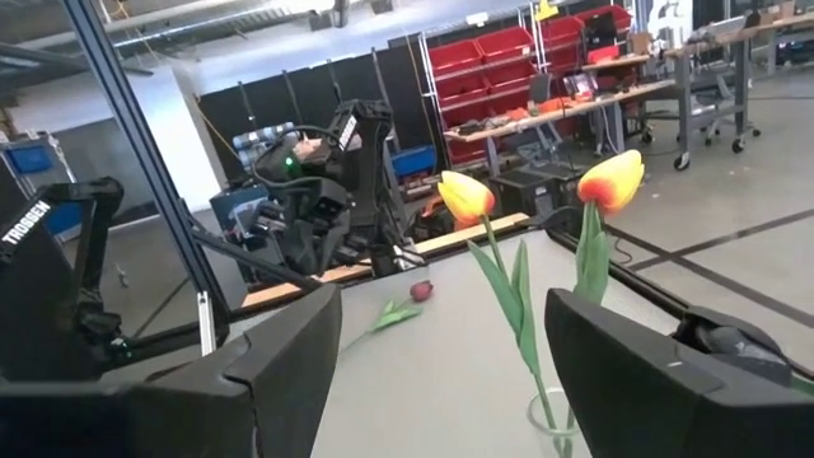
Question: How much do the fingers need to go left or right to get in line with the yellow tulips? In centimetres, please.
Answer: Right: 3.2cm.

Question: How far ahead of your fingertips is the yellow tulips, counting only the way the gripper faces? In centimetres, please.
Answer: 21.4cm.

